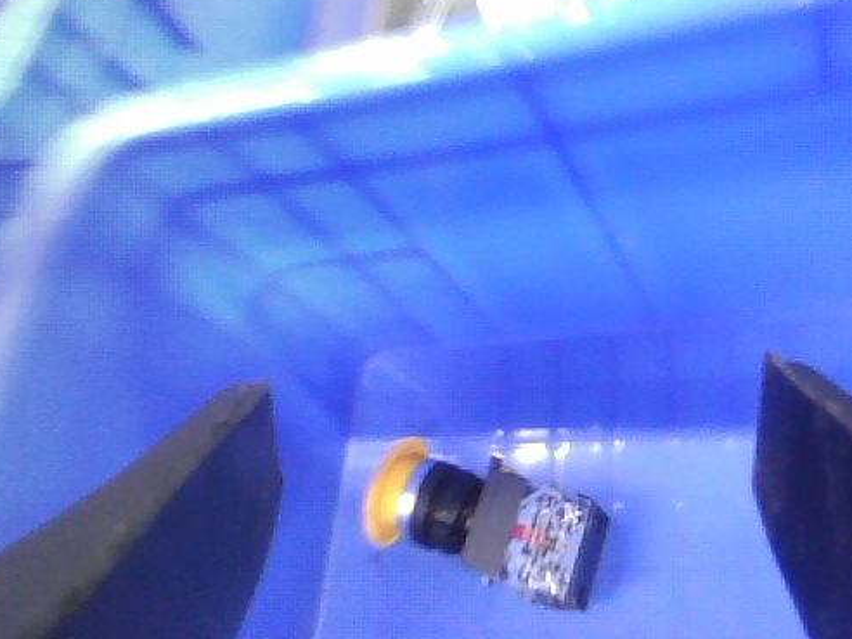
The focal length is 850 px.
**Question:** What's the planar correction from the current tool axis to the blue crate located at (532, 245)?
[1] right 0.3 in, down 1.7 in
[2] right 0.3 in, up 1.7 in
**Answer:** [1] right 0.3 in, down 1.7 in

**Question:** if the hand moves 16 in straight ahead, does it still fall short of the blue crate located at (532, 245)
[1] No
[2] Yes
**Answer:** [1] No

